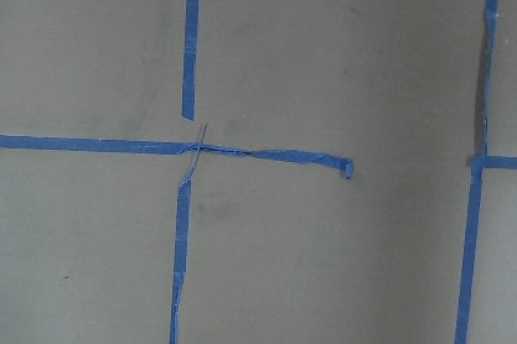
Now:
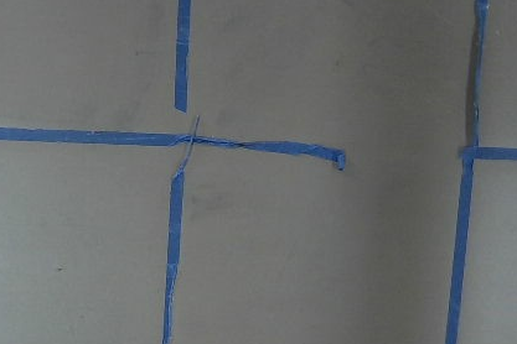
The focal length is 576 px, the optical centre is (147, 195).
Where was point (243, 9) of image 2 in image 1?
[251, 18]
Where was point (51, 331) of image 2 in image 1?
[57, 339]
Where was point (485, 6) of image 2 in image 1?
[494, 15]
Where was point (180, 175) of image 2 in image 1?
[187, 183]
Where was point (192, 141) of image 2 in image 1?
[199, 150]
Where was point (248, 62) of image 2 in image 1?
[256, 71]
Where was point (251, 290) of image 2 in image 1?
[258, 299]
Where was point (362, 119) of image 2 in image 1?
[370, 128]
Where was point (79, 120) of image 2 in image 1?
[87, 129]
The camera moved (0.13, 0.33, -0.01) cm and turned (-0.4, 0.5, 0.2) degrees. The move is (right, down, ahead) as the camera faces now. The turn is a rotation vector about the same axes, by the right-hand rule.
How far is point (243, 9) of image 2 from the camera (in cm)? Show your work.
In image 1: (251, 18)
Lens distortion: small
With the camera's turn undone = (251, 18) rotated by (0.4, -0.5, -0.2) degrees = (245, 14)
Disparity in y = 14 − 9 = 5 px, too small to triangulate
Depth ≈ 45.6 cm
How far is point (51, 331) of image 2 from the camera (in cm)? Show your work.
In image 1: (57, 339)
Lens distortion: small
With the camera's turn undone = (57, 339) rotated by (0.4, -0.5, -0.2) degrees = (52, 335)
Disparity in y = 335 − 331 = 4 px, too small to triangulate
Depth ≈ 48.1 cm
